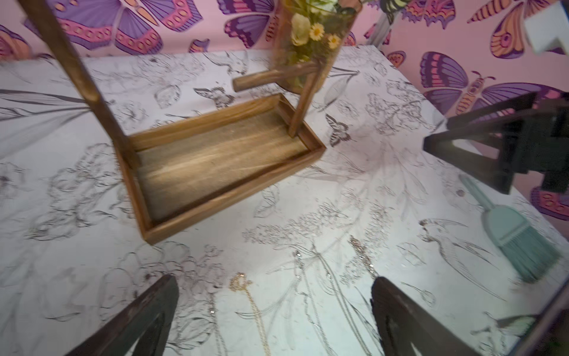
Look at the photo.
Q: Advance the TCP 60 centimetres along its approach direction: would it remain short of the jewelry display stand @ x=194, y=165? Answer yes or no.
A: no
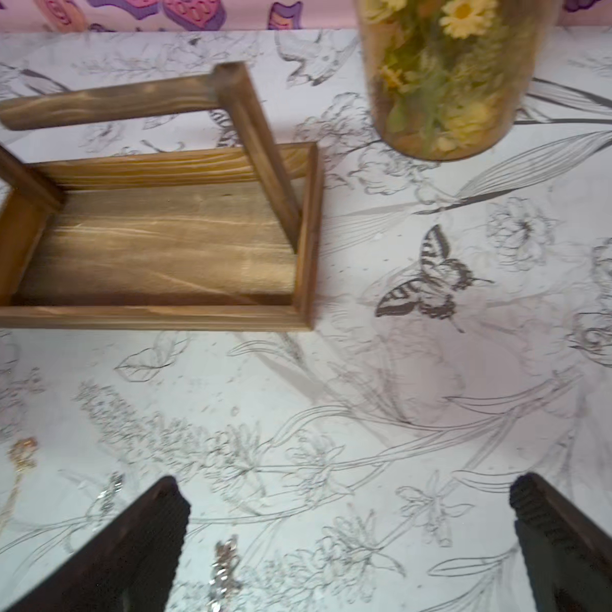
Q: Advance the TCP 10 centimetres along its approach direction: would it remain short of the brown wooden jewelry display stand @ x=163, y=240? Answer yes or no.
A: yes
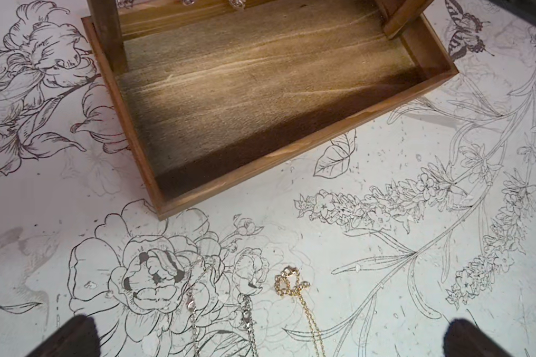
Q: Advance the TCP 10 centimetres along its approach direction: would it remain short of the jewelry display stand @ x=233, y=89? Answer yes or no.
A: yes
